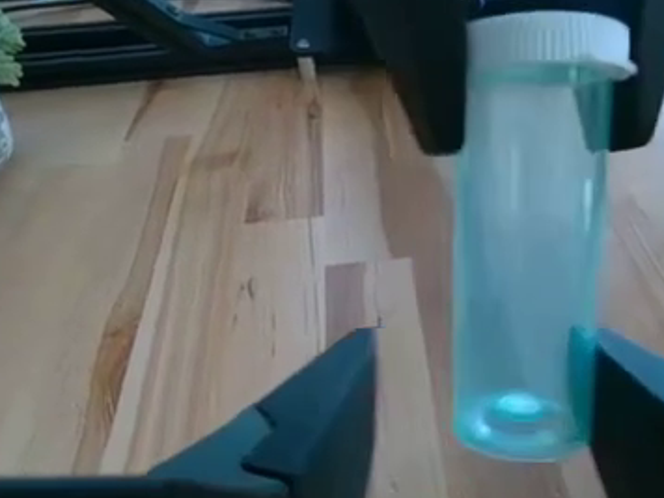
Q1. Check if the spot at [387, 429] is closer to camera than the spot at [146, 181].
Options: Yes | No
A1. Yes

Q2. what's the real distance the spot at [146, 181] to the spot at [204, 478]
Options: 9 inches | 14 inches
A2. 14 inches

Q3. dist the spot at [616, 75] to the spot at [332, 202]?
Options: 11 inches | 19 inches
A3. 11 inches

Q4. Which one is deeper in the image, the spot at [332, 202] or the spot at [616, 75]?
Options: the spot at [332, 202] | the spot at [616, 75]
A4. the spot at [332, 202]

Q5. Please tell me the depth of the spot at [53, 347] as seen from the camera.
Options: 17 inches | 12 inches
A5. 12 inches

